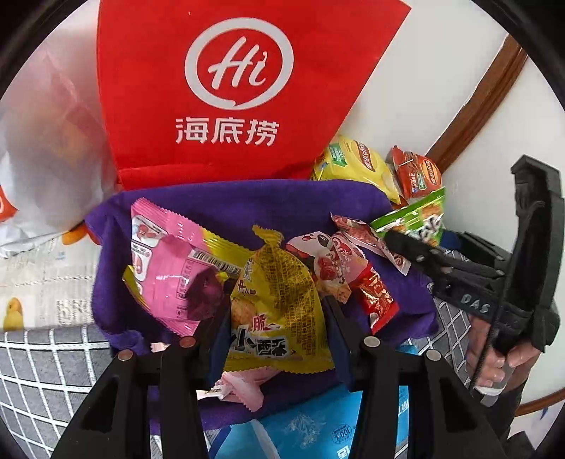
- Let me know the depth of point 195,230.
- 5.2 inches
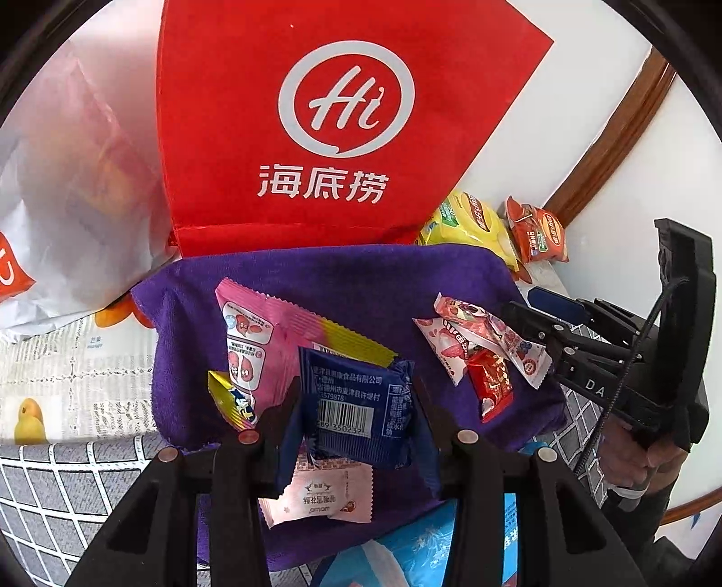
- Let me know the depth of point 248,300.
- 5.4 inches
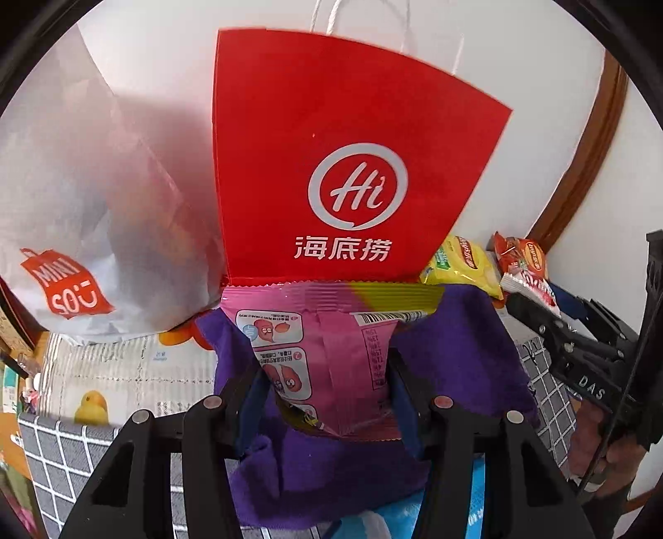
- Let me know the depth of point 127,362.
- 8.1 inches
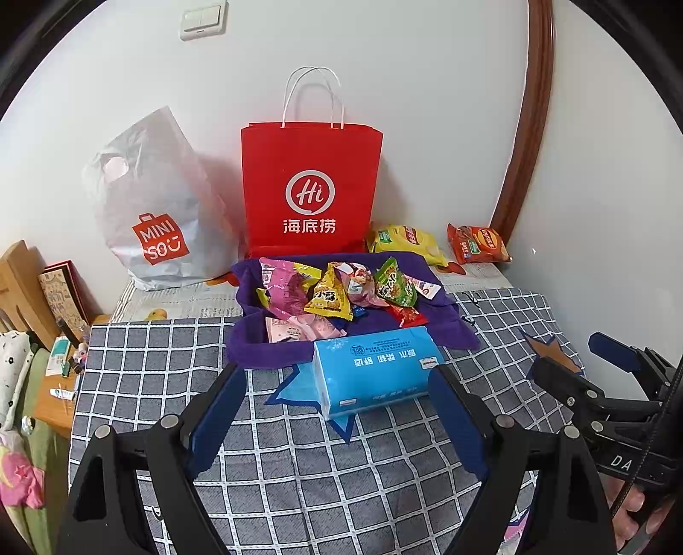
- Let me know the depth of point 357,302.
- 15.9 inches
